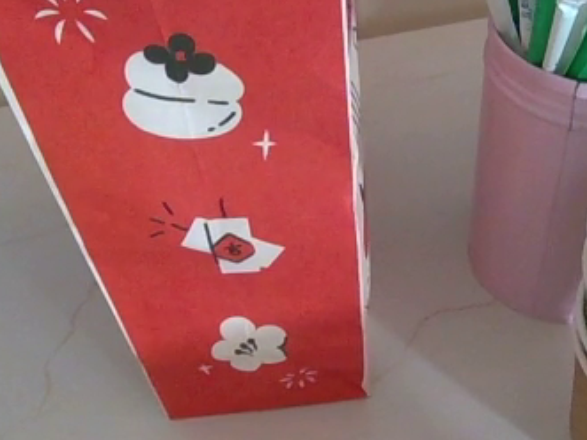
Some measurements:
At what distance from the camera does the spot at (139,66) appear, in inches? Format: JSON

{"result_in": 8.7}

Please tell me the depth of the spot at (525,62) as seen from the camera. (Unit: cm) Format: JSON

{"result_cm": 28.8}

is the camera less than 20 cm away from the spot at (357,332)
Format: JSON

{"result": false}

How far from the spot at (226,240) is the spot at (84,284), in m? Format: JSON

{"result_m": 0.206}

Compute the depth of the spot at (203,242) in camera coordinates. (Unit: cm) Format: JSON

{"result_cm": 27.5}

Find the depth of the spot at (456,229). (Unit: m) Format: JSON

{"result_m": 0.437}

